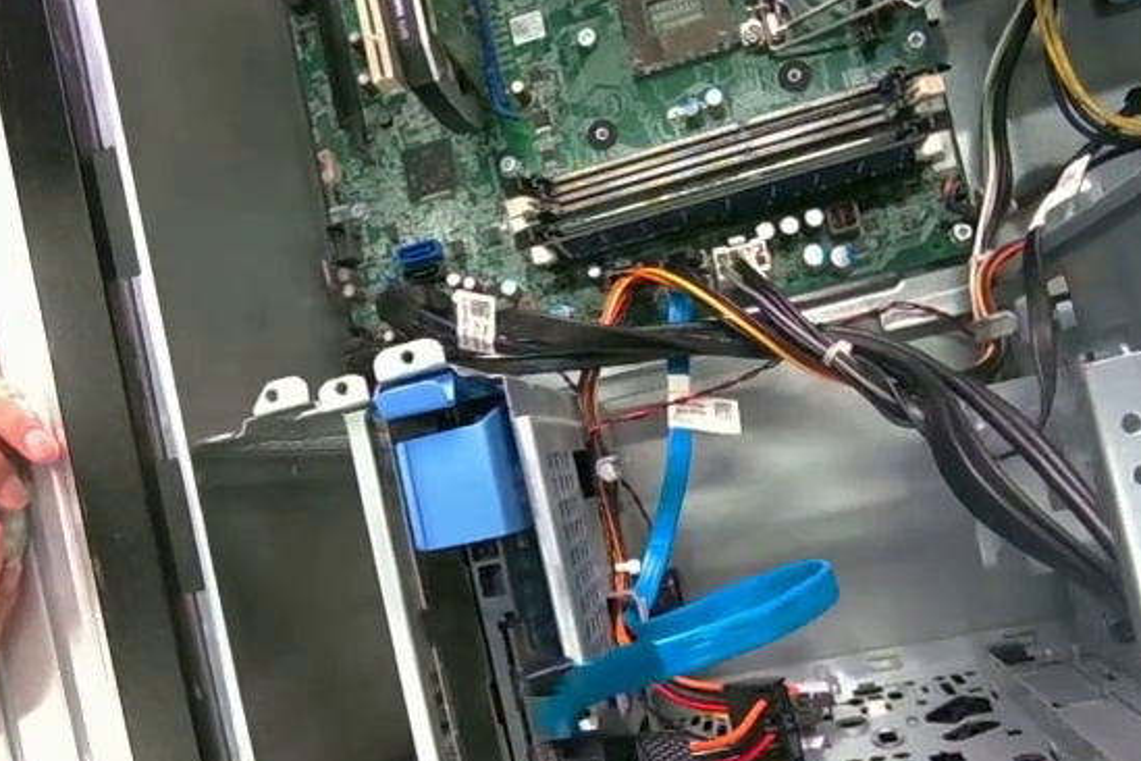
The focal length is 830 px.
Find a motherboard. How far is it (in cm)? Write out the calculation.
Pixel: (543, 119)
Endpoints: (313, 142), (943, 97)
Apparent span = √((943 − 313)² + (142 − 97)²) = 632 px
True span ≈ 24.9 cm
Depth = focal length × true span ÷ apparent span = 830 × 24.9 ÷ 632 = 32.7 cm
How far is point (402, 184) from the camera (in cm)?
34.2
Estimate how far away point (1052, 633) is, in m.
0.305
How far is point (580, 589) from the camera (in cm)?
22.2
